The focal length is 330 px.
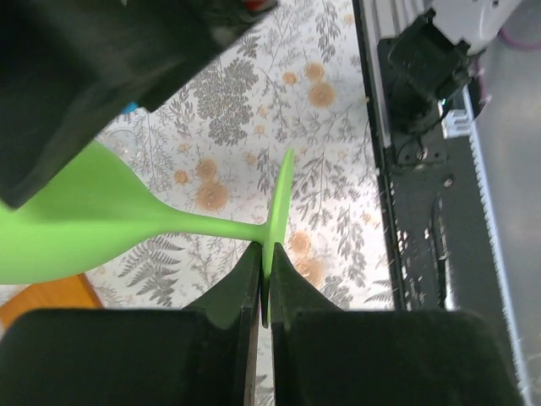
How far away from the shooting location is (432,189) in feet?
1.470

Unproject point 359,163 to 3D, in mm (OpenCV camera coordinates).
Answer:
(123, -62, 466)

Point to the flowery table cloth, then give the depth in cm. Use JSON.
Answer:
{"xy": [321, 169], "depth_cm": 46.9}

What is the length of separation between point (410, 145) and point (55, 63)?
0.458 metres

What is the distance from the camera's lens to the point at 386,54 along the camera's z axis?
0.486m

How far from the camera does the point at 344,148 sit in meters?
0.472

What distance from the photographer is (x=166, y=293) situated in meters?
0.453

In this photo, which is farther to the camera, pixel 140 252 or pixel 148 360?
pixel 140 252

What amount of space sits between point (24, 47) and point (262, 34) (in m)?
0.517

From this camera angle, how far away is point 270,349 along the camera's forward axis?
1.404 ft

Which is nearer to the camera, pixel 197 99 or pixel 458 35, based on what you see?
pixel 458 35

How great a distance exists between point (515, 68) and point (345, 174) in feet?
0.974

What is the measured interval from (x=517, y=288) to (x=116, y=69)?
515 millimetres

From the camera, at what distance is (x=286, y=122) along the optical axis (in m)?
0.486

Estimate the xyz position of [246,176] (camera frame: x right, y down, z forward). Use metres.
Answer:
(-0.038, -0.045, 0.476)

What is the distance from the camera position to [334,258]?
1.459 feet

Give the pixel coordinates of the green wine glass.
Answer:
[101, 225]

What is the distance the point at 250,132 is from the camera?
48.8 cm

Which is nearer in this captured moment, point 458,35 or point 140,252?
point 458,35
